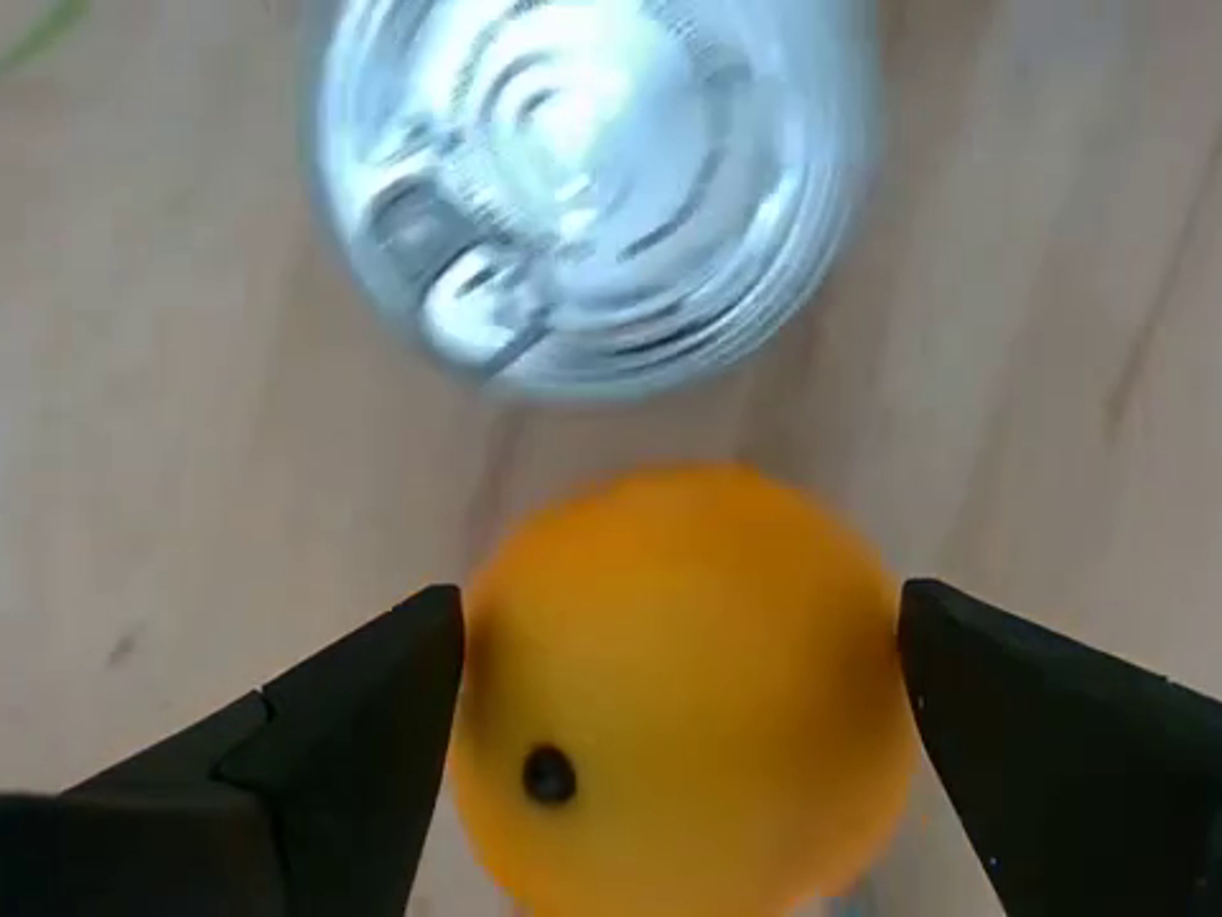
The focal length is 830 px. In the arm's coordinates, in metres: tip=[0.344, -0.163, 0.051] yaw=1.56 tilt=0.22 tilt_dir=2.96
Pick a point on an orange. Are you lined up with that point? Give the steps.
Orange: at (670, 689)
Going straight down, the gripper lands at: (679, 611)
Gap right in the picture ≈ -0.002 m
Gap up in the picture ≈ -0.008 m
Picture right, in the arm's axes = (cos(yaw), sin(yaw)) = (cos(1.56), sin(1.56)) = (0.011, 1.000)
Picture up, in the arm's axes = (-sin(yaw), cos(yaw)) = (-1.000, 0.011)
Move = gap right · picture right + gap up · picture up = -0.002 · (0.011, 1.000) + (-0.008) · (-1.000, 0.011) = (0.008, -0.002) m
Target = tip + move = (0.344, -0.163) + (0.008, -0.002) = (0.352, -0.165) m
Length of the move = √(0.008² + (-0.002)²) = 0.008 m
Lined up (within 0.02 m)? 0.008 < 0.02, so yes
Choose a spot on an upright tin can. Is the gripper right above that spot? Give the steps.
Upright tin can: at (584, 177)
Going straight down, the gripper lands at: (679, 611)
Gap right in the picture ≈ -0.012 m
Gap up in the picture ≈ 0.061 m
Picture right, in the arm's axes = (cos(yaw), sin(yaw)) = (cos(1.56), sin(1.56)) = (0.011, 1.000)
Picture up, in the arm's axes = (-sin(yaw), cos(yaw)) = (-1.000, 0.011)
Move = gap right · picture right + gap up · picture up = -0.012 · (0.011, 1.000) + 0.061 · (-1.000, 0.011) = (-0.061, -0.011) m
Target = tip + move = (0.344, -0.163) + (-0.061, -0.011) = (0.283, -0.174) m
Length of the move = √((-0.061)² + (-0.011)²) = 0.062 m
Lined up (within 0.02 m)? 0.062 ≥ 0.02, so no
